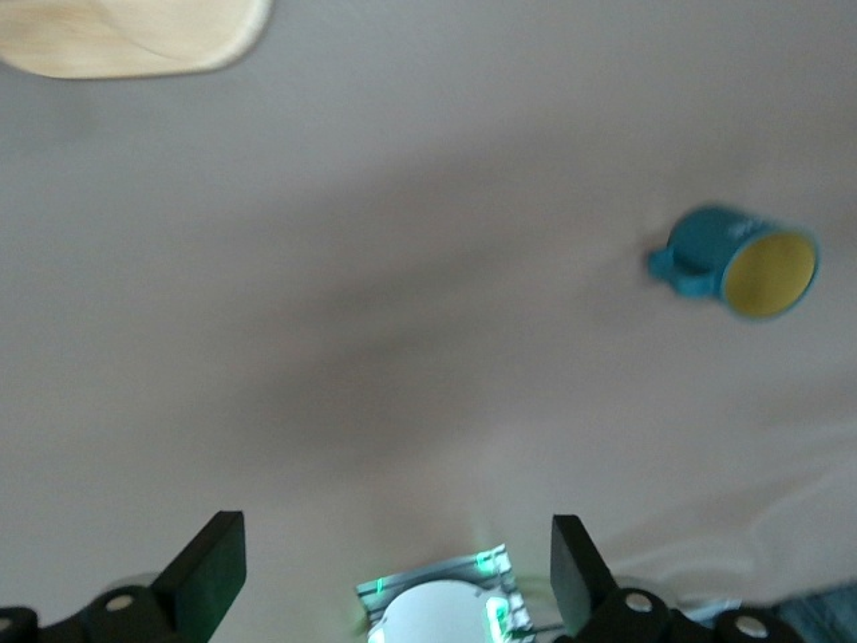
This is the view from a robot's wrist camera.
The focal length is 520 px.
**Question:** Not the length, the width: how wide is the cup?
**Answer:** ~0.077 m

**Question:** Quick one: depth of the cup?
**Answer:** ~0.401 m

